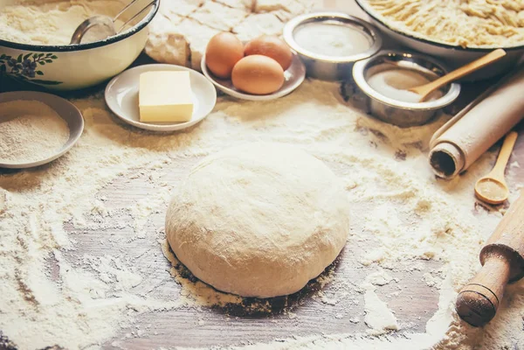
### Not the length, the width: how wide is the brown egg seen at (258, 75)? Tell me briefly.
Looks like 4.4 centimetres.

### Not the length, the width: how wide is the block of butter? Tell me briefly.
Looks like 5.7 centimetres.

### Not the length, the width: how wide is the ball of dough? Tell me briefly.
Looks like 17.0 centimetres.

